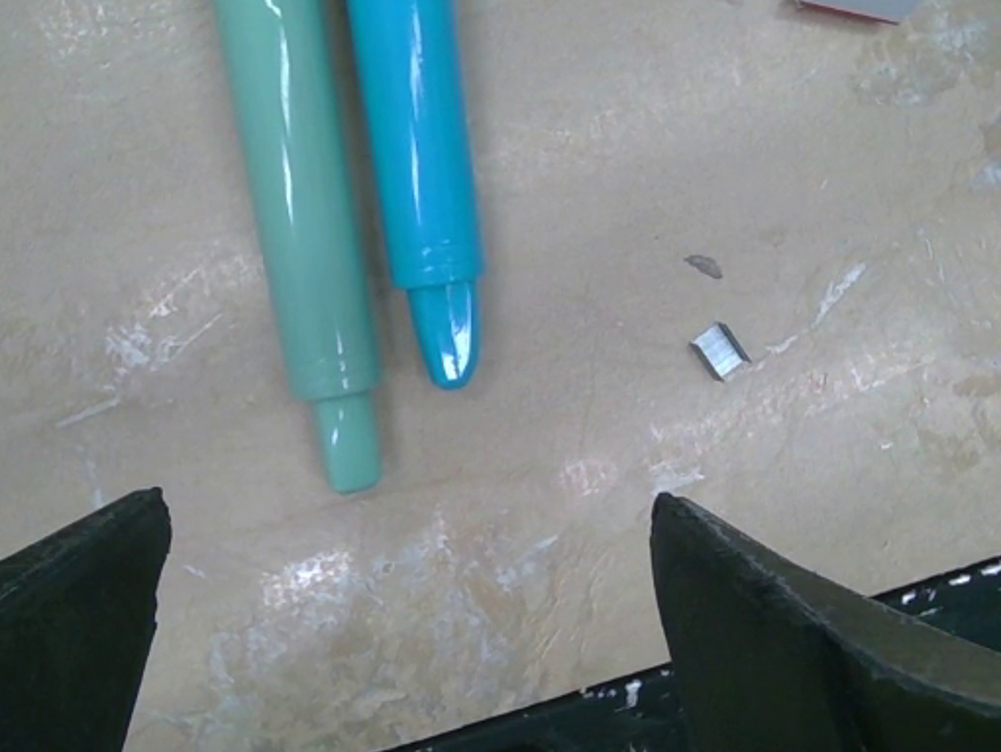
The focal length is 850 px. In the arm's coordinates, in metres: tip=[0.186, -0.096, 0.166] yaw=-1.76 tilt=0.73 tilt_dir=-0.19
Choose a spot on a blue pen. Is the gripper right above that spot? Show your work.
Blue pen: at (405, 91)
Spot straight below the gripper: (429, 392)
Gap right in the image ≈ -0.006 m
Gap up in the image ≈ 0.098 m
Image right, in the arm's axes = (cos(yaw), sin(yaw)) = (cos(-1.76), sin(-1.76)) = (-0.188, -0.982)
Image up, in the arm's axes = (-sin(yaw), cos(yaw)) = (0.982, -0.188)
Move = gap right · image right + gap up · image up = -0.006 · (-0.188, -0.982) + 0.098 · (0.982, -0.188) = (0.097, -0.013) m
New position = tip + move = (0.186, -0.096) + (0.097, -0.013) = (0.283, -0.109) m
Length of the move = √(0.097² + (-0.013)²) = 0.098 m
Lined up (within 0.02 m)? 0.098 ≥ 0.02, so no
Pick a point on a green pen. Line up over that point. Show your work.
Green pen: at (297, 189)
Spot straight below the gripper: (429, 392)
Gap right in the image ≈ -0.040 m
Gap up in the image ≈ 0.068 m
Image right, in the arm's axes = (cos(yaw), sin(yaw)) = (cos(-1.76), sin(-1.76)) = (-0.188, -0.982)
Image up, in the arm's axes = (-sin(yaw), cos(yaw)) = (0.982, -0.188)
Move = gap right · image right + gap up · image up = -0.040 · (-0.188, -0.982) + 0.068 · (0.982, -0.188) = (0.074, 0.026) m
New position = tip + move = (0.186, -0.096) + (0.074, 0.026) = (0.260, -0.070) m
Length of the move = √(0.074² + 0.026²) = 0.078 m
Lined up to begin with (within 0.02 m)? 0.078 ≥ 0.02, so no
